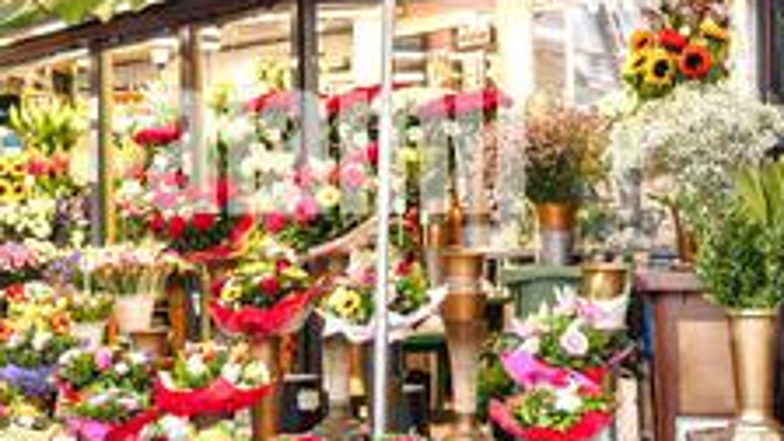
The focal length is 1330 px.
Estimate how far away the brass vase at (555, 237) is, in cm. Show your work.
Edge pixels: (555, 201), (555, 266)
True size ≈ 34.0 cm
Size in pixels = 266 - 201 = 65 px
Depth = focal length · true size / size in pixels = 1330 · 34.0 / 65 = 695.7 cm
